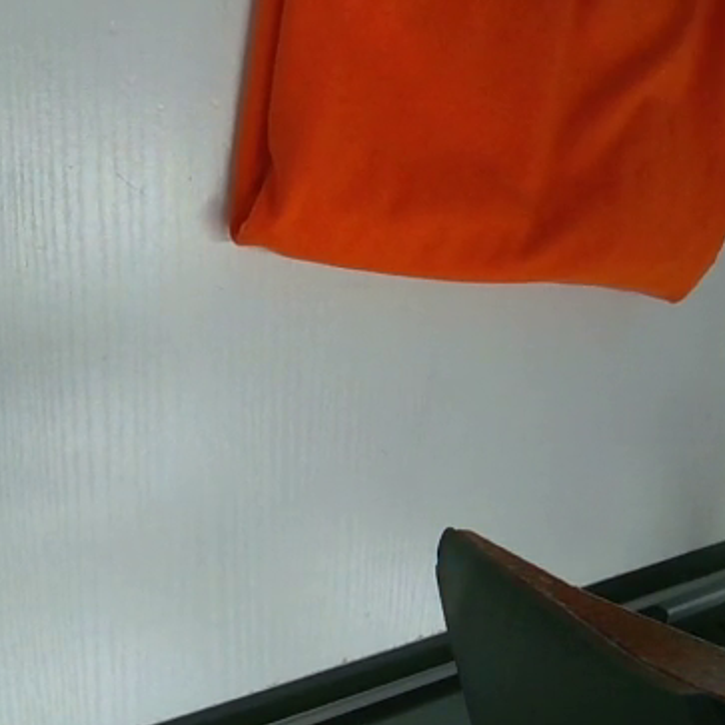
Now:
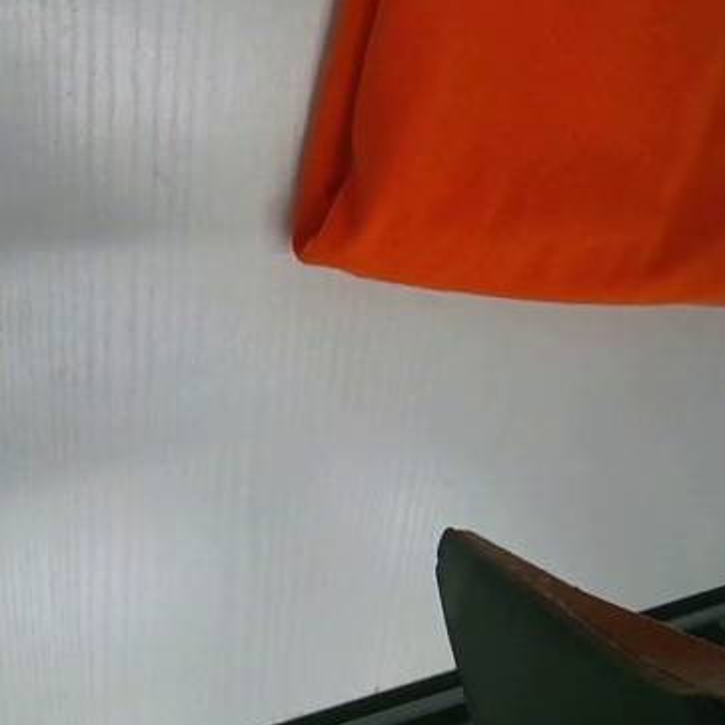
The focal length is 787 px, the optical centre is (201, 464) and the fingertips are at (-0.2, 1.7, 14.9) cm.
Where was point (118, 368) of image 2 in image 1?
[93, 344]
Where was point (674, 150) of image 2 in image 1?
[529, 152]
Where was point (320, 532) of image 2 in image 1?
[277, 499]
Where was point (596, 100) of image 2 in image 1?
[461, 111]
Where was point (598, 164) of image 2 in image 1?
[469, 163]
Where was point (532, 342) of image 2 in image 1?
[438, 323]
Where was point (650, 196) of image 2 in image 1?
[516, 189]
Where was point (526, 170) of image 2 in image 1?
[412, 165]
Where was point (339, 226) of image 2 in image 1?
[264, 212]
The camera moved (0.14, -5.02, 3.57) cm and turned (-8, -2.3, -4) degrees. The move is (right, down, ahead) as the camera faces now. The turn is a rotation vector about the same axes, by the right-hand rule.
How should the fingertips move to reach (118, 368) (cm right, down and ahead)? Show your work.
Same point in image 1: (93, 344)
Lens distortion: small
With the camera's turn undone = (93, 344) rotated by (8, 2.3, 4) degrees = (135, 223)
Disparity in y = 223 − 368 = -145 px
Pixels from centre = 223 − 464 = -241 px
Depth = (focal length × move down − pixels from centre × move ahead) ÷ disparity = (787 × (-5.02) − (-241) × 3.57) ÷ (-145) = (-3950.74 − (-860.37)) ÷ (-145) = -3090.37 ÷ (-145) = 21.3 cm
Right of the camera = (x − centre x) × depth ÷ focal length = (118 − 201) × 21.3 ÷ 787 = -2.2 cm
Down from the camera = (y − centre y) × depth ÷ focal length = (368 − 464) × 21.3 ÷ 787 = -2.6 cm
Offset = (right, down, depth) − fingertips = (-2.2, -2.6, 21.3) − (-0.2, 1.7, 14.9) = (-2.0, -4.3, 6.4) cm
Would closing now pinch that exact spot? no
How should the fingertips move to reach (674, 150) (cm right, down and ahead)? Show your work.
Same point in image 1: (529, 152)
Lens distortion: small
With the camera's turn undone = (529, 152) rotated by (8, 2.3, 4) degrees = (618, 37)
Disparity in y = 37 − 150 = -113 px
Pixels from centre = 37 − 464 = -427 px
Depth = (focal length × move down − pixels from centre × move ahead) ÷ disparity = (787 × (-5.02) − (-427) × 3.57) ÷ (-113) = (-3950.74 − (-1524.39)) ÷ (-113) = -2426.35 ÷ (-113) = 21.5 cm
Right of the camera ≈ 13.3 cm
Down from the camera ≈ -8.8 cm
Offset = (right, down, depth) − fingertips = (13.3, -8.8, 21.5) − (-0.2, 1.7, 14.9) = (13.5, -10.5, 6.6) cm
Would closing now pinch that exact spot? no
